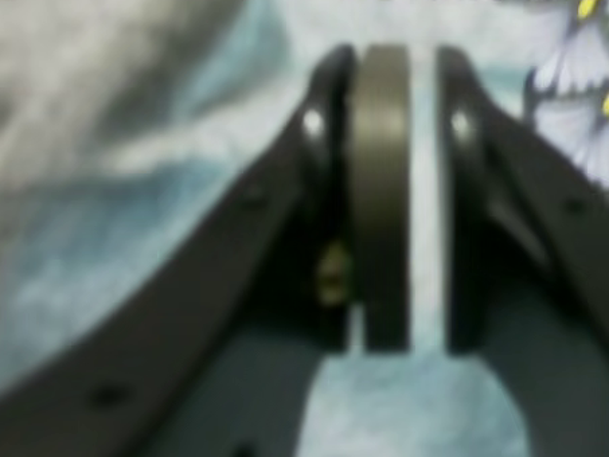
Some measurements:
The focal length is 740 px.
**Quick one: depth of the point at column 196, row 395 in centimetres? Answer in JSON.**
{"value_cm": 6.5}

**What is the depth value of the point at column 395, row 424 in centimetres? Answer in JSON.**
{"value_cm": 18.0}

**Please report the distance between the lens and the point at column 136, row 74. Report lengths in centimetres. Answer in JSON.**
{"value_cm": 16.3}

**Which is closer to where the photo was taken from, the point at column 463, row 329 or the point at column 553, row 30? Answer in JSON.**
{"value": "point at column 463, row 329"}

